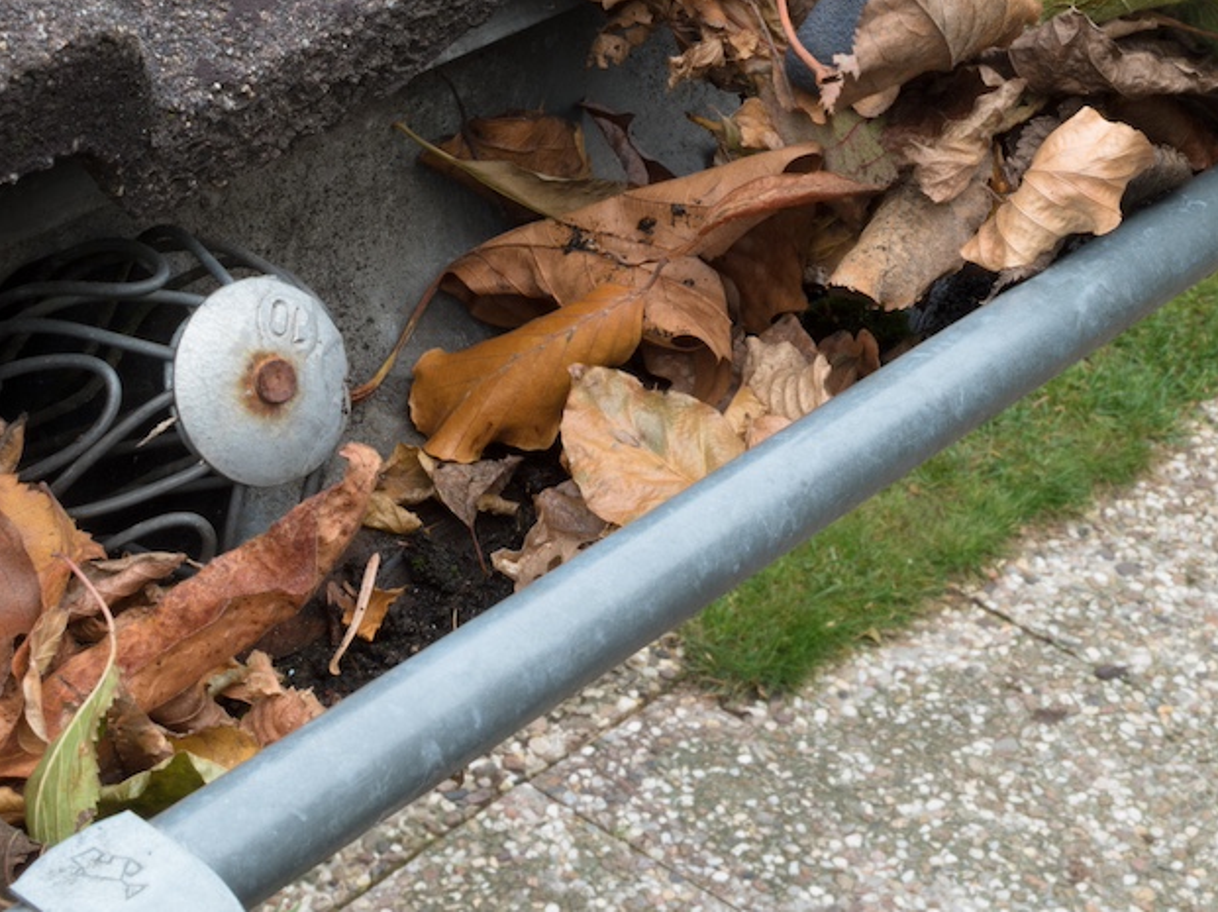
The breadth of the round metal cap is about six centimetres.
